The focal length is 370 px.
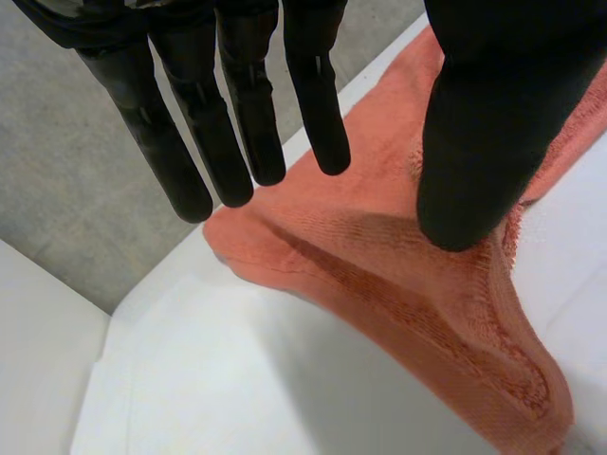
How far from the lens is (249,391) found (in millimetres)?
228

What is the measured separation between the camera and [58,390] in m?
0.371

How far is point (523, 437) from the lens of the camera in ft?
0.387

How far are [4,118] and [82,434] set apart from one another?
1.405ft

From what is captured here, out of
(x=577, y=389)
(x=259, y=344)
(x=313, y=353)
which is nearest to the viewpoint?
(x=577, y=389)

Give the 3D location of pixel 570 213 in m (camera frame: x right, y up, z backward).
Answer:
(0.121, 0.008, -0.168)

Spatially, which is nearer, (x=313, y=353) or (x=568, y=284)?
(x=568, y=284)

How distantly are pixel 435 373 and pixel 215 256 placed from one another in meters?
0.335

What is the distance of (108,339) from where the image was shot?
0.497m

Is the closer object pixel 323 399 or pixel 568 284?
pixel 568 284

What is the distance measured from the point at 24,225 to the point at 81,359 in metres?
0.239

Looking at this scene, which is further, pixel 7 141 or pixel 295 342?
pixel 7 141

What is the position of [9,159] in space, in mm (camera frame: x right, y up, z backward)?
(-409, 99, -512)

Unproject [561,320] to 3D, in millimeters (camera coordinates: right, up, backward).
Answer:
(97, -34, -138)

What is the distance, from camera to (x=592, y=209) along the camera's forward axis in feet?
0.535

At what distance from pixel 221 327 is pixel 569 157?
10.43 inches

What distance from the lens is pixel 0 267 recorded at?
0.461 m

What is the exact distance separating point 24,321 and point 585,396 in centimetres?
50.2

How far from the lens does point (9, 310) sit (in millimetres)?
409

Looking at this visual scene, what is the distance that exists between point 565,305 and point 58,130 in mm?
615

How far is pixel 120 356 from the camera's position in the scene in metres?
0.411

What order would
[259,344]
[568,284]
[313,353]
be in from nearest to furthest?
[568,284] < [313,353] < [259,344]

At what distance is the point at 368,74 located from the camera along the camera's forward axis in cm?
61.5
